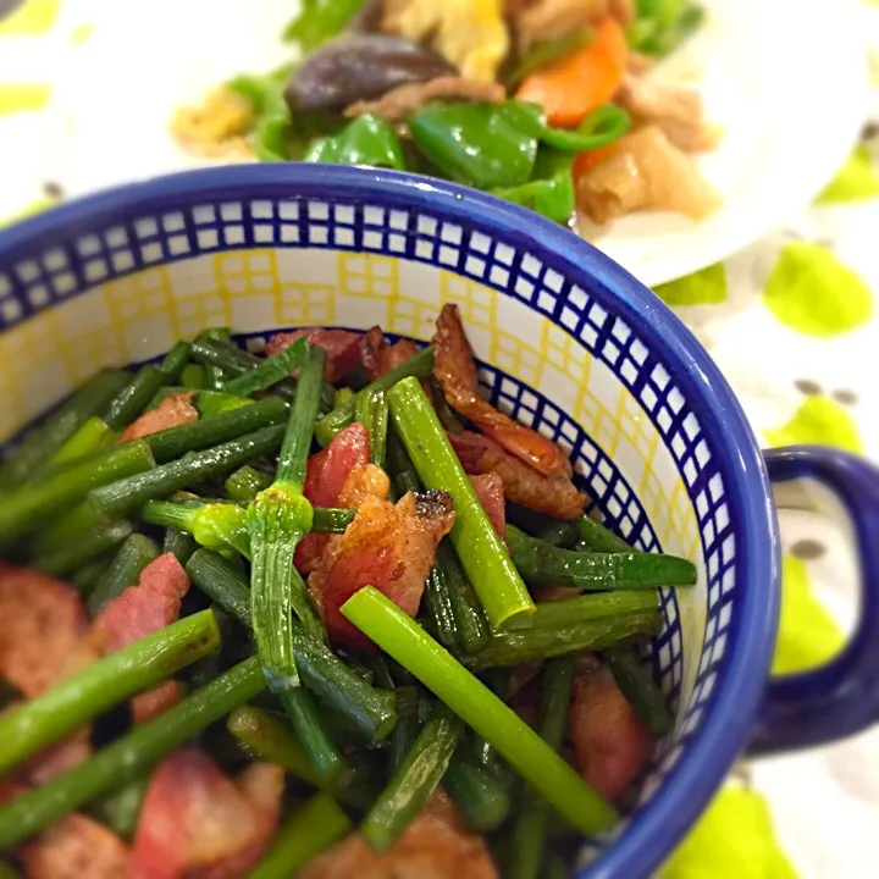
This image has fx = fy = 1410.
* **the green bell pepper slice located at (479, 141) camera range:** 409 millimetres.
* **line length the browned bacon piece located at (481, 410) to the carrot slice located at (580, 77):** 191 millimetres.
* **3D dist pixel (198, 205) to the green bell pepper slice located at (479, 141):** 154 millimetres.
